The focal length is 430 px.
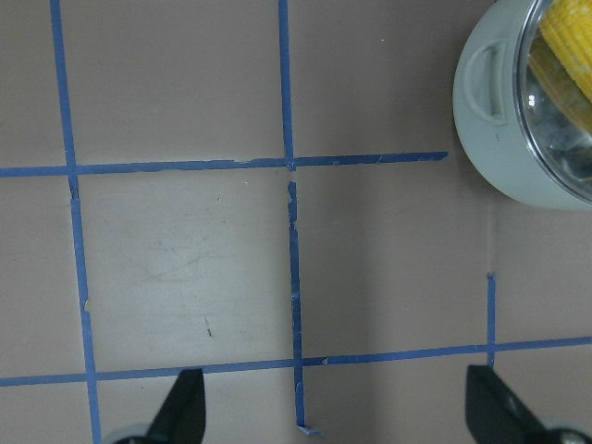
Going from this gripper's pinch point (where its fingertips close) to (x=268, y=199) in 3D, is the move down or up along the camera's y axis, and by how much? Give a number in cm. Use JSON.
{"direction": "up", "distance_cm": 8.5}

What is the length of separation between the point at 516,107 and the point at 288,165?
0.768 ft

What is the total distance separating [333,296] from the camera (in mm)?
508

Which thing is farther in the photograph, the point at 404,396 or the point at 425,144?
the point at 404,396

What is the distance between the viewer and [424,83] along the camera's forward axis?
487 millimetres

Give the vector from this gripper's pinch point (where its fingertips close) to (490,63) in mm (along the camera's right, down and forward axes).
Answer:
(159, -201, 223)

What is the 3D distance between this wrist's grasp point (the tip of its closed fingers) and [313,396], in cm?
39.1

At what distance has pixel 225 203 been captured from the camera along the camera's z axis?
0.485m

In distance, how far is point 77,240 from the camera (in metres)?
0.478

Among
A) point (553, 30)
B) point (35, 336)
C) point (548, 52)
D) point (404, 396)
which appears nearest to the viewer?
point (553, 30)

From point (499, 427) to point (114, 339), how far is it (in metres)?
0.466

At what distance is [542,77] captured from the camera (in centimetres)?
45.5

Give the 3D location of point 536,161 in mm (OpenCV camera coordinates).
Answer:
(208, -54, 374)

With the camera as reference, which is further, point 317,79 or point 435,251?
point 435,251

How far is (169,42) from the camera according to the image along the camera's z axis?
1.513ft

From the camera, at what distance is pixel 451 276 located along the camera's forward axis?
517mm

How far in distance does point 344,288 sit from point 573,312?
0.958 feet

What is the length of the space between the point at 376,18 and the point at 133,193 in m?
0.331

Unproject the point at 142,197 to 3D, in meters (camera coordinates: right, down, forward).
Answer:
(-0.173, -0.029, 0.478)

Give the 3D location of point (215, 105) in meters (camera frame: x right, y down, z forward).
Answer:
(-0.092, -0.130, 0.472)

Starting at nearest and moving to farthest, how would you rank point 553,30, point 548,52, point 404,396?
point 553,30 < point 548,52 < point 404,396

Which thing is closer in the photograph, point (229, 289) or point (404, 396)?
point (229, 289)

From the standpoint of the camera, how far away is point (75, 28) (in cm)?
45.2

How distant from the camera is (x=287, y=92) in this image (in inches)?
18.78

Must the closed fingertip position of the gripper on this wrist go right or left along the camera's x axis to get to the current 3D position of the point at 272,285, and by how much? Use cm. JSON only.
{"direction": "left", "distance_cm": 4.3}

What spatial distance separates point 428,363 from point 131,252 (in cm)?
37.8

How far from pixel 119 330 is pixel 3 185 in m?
0.203
